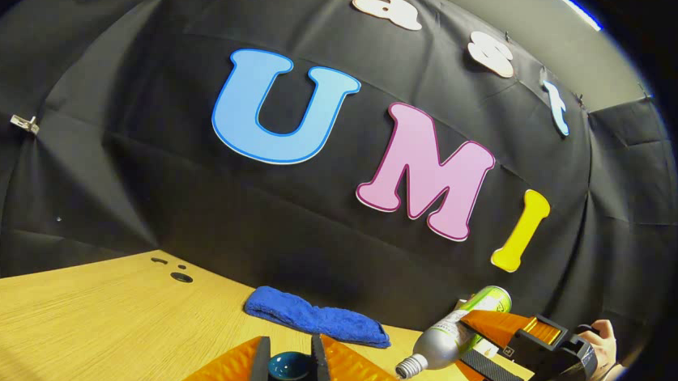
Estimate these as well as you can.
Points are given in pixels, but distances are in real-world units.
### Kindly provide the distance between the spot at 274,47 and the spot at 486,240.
Approx. 918 millimetres.

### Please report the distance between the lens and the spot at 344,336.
Approx. 490 millimetres.

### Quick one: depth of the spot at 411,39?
Approx. 721 millimetres.

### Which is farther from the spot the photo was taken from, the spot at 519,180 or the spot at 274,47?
The spot at 519,180.

